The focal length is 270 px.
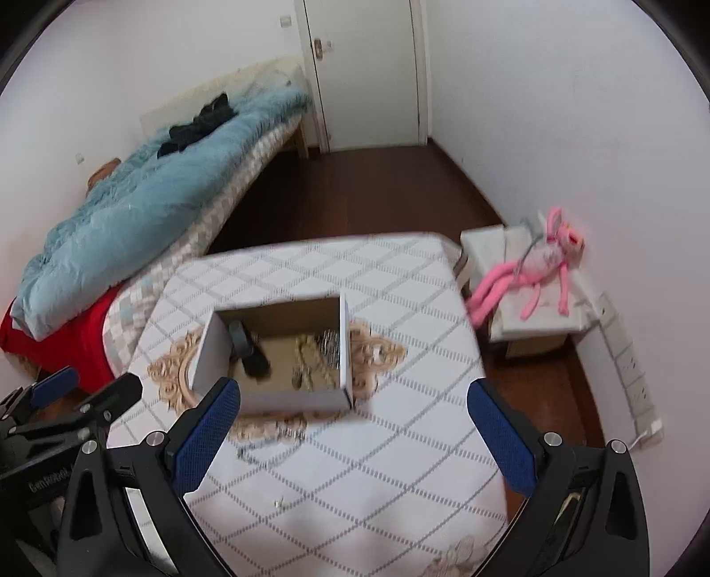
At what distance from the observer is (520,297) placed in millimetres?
665

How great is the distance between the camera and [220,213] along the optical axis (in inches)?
27.93

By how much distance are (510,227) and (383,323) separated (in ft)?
3.191

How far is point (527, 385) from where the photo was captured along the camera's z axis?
66.9 centimetres

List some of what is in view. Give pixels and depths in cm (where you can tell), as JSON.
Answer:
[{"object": "patterned tablecloth", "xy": [399, 399], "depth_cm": 29.5}, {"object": "open cardboard box", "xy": [273, 355], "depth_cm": 34.8}, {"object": "black watch-like band", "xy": [249, 350]}, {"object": "silvery chain", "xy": [330, 346]}, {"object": "thin chain", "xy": [262, 448]}]

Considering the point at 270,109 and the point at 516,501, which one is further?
the point at 270,109

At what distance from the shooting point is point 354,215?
4.431 ft

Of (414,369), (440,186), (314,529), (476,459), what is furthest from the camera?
(440,186)

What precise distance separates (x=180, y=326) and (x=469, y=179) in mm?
1570

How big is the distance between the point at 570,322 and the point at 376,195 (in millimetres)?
1209

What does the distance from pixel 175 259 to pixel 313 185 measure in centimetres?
130.2

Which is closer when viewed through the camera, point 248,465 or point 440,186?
point 248,465

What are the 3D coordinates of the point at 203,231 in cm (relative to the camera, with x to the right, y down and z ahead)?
(-39.6, -18.5, 63.3)

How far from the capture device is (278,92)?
1.284 metres

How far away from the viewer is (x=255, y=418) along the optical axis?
294 mm

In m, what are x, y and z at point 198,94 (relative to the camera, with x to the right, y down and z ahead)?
(-1.227, -1.646, 1.433)

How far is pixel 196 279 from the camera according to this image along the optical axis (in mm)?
477

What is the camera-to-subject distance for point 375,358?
33.4 centimetres
